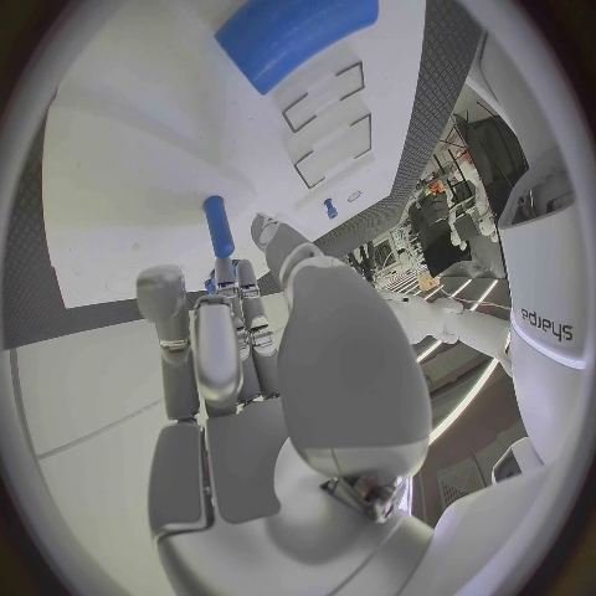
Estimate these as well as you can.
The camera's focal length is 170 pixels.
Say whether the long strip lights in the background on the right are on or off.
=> on
How far into the scene is the surface at <396, 206>, counting from the camera? Answer in a sentence.
=> From where the picture was taken, the surface at <396, 206> is about 14.5 inches away.
Does the surface at <174, 181> appear deeper in the image than the surface at <167, 234>?
=> No.
How far does the small blue peg located at <217, 227> lie from the point of view of this shot? Answer in a sentence.
=> The small blue peg located at <217, 227> appears at a camera distance of 4.5 inches.
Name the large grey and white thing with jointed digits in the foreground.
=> a robotic hand
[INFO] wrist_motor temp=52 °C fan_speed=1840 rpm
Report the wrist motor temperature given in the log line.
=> 52 °C
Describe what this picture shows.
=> A fisheye view of a grey and white robotic hand reaching towards a white surface with blue pieces on it, with a white robot body and a cluttered room to the right.
